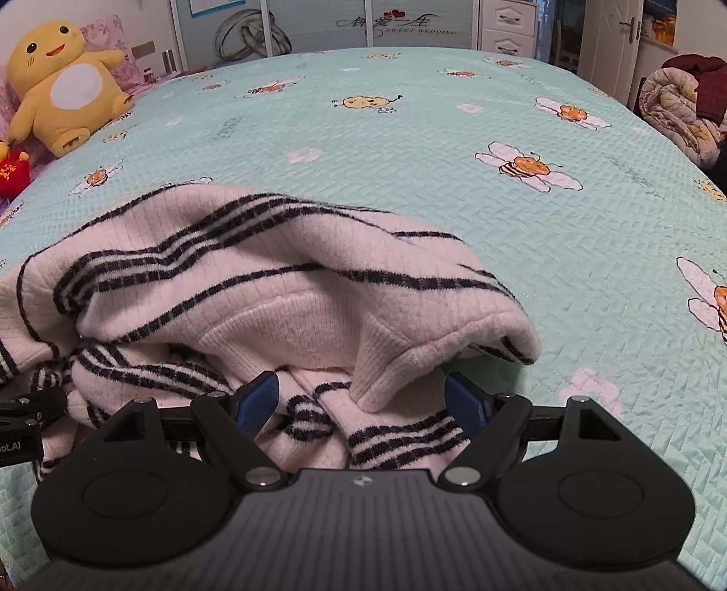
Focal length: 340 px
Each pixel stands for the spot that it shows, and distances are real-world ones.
Measure how far point [432, 241] and point [439, 418] are from each other.
=> 11.3 cm
Please compare point [315, 387] and point [454, 222] and say which is nearer to the camera.
=> point [315, 387]
Please tell me the depth of point [617, 145] as seen from the camera.
=> 47.5 cm
Give me the depth of point [432, 241].
=> 22.1 cm
Work out how far point [195, 239] is from point [454, 222].
=> 23.6 cm
ok so point [439, 418] and point [430, 515], which one is further away from the camera in this shot
=> point [439, 418]
Tell me the distance from the viewpoint to point [195, 239].
=> 17.9 cm
